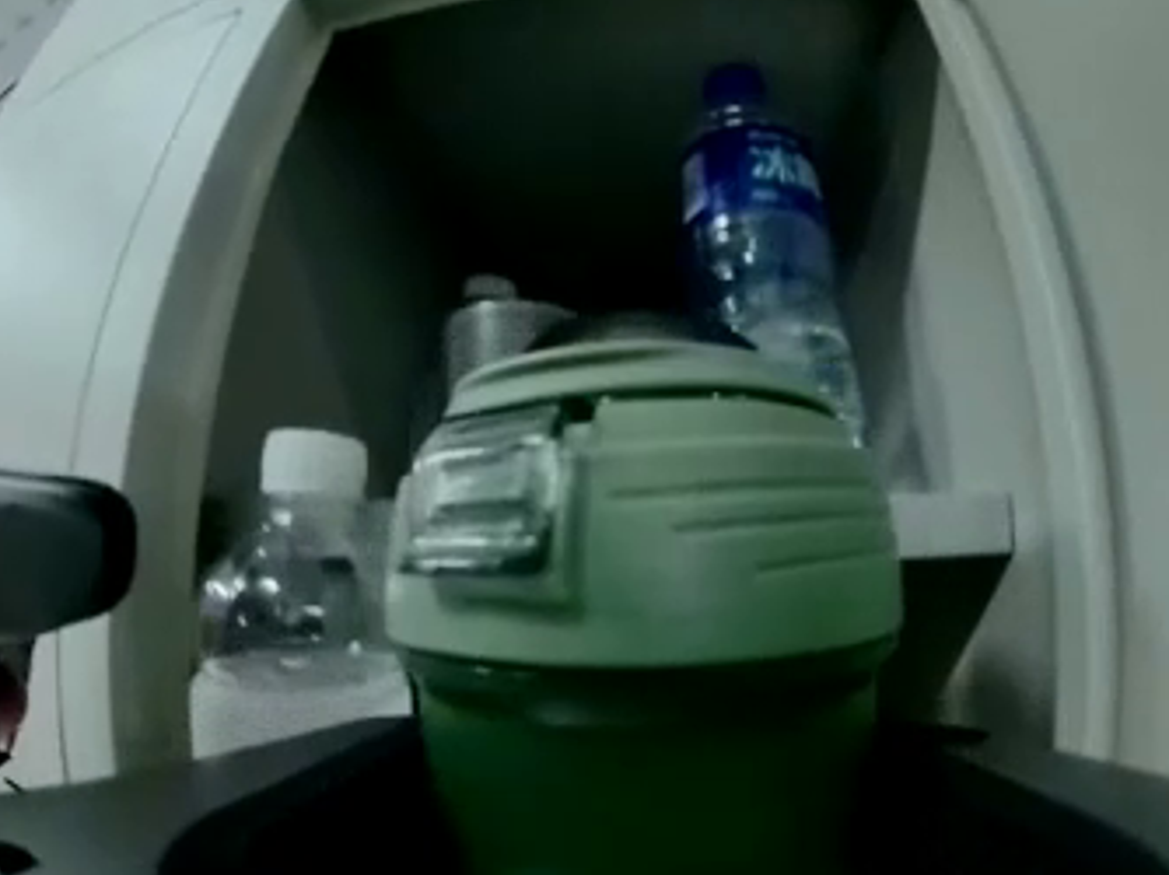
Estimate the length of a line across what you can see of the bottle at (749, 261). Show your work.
True size ≈ 5.8 cm
Edges: (692, 273), (830, 246)
Apparent size = √((830 − 692)² + (273 − 246)²) = 141 px
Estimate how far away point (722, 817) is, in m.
0.072
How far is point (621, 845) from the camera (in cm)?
7.1
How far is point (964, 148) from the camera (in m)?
0.159
